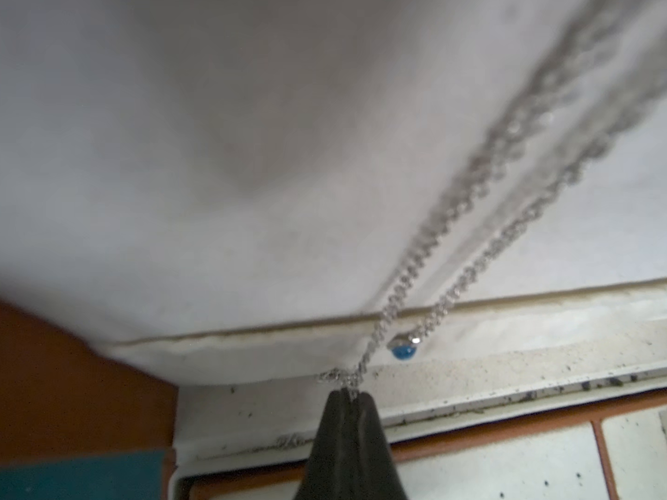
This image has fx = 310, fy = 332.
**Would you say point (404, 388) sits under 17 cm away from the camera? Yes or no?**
yes

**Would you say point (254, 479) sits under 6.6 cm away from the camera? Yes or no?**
no

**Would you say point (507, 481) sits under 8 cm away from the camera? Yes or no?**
no

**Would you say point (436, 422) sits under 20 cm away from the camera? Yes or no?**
yes

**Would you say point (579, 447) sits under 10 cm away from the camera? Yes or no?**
no

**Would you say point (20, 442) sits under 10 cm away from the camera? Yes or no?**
yes

